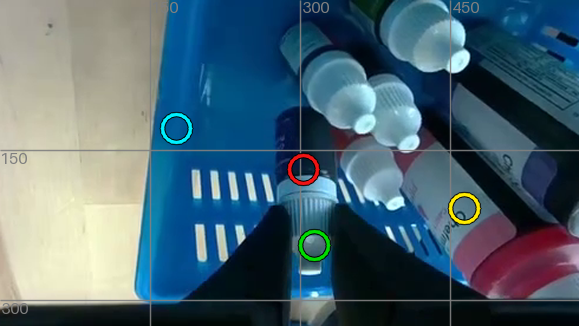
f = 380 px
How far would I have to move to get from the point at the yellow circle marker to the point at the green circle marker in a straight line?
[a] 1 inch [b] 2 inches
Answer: [b]
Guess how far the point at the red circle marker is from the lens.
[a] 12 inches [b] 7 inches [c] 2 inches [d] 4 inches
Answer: [d]
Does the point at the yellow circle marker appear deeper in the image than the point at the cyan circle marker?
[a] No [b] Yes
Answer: [b]
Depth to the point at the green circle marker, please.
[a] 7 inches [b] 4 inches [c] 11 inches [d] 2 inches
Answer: [b]
